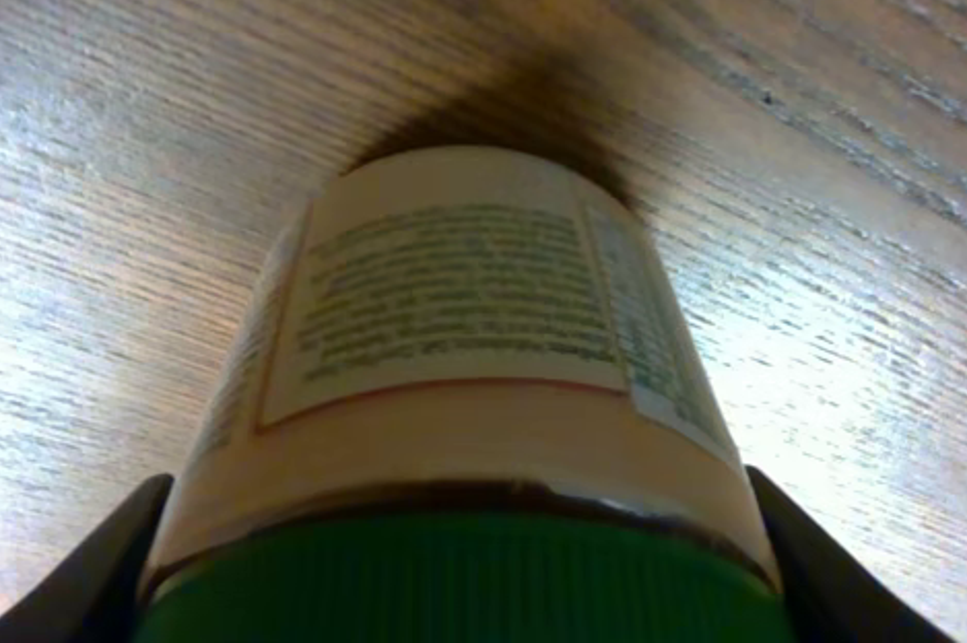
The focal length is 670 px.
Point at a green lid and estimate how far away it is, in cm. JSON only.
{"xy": [434, 573], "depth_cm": 5.3}
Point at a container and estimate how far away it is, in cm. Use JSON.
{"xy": [462, 481], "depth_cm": 5.8}
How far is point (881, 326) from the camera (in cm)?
11.7
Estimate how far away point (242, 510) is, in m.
0.063
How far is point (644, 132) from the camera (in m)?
0.097
